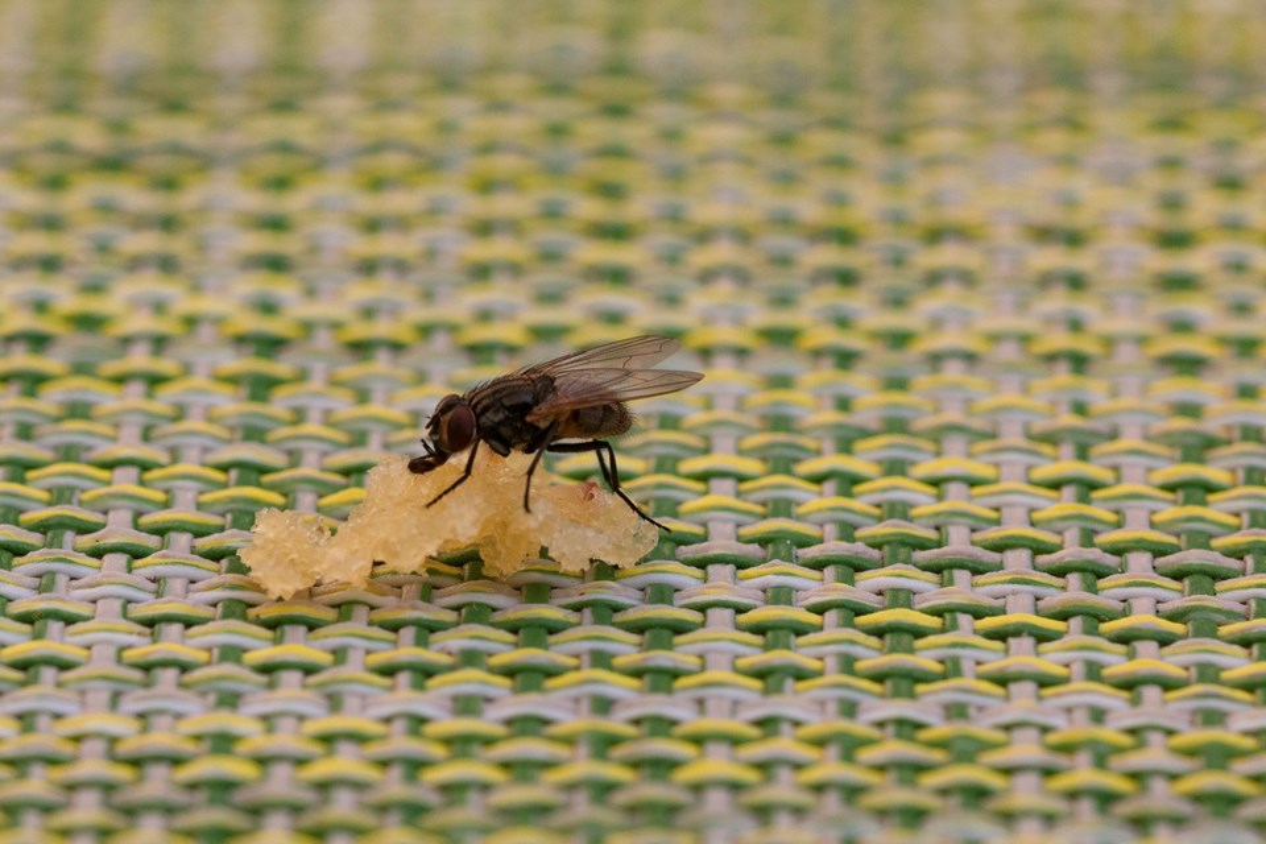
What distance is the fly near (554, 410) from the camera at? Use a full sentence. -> The fly near (554, 410) appears at a camera distance of 64 mm.
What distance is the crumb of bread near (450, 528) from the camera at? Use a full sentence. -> The crumb of bread near (450, 528) appears at a camera distance of 62 mm.
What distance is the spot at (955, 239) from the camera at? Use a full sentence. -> The spot at (955, 239) appears at a camera distance of 79 mm.
